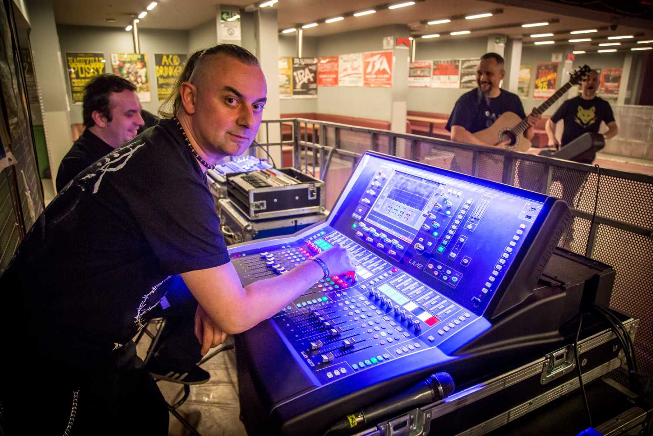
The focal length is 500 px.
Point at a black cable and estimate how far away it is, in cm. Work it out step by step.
Pixel: (581, 372)
Opposite edges: (578, 314), (590, 425)
Size in the image = √((590 − 578)² + (425 − 314)²) = 112 px
Physical size ≈ 31.0 cm
Distance = focal length × physical size ÷ size in the image = 500 × 31.0 ÷ 112 = 138.4 cm
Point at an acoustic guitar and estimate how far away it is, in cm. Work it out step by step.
Pixel: (520, 125)
Opposite edges: (485, 142), (590, 69)
Size in the image = √((590 − 485)² + (142 − 69)²) = 128 px
Physical size ≈ 74.8 cm
Distance = focal length × physical size ÷ size in the image = 500 × 74.8 ÷ 128 = 292.2 cm
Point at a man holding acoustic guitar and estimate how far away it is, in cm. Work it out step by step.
Pixel: (492, 112)
Opposite edges: (481, 57), (503, 147)
Size in the image = √((503 − 481)² + (147 − 57)²) = 93 px
Physical size ≈ 54.7 cm
Distance = focal length × physical size ÷ size in the image = 500 × 54.7 ÷ 93 = 294.1 cm
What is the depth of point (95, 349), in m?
1.371
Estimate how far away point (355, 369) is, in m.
1.269
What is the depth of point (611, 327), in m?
1.452
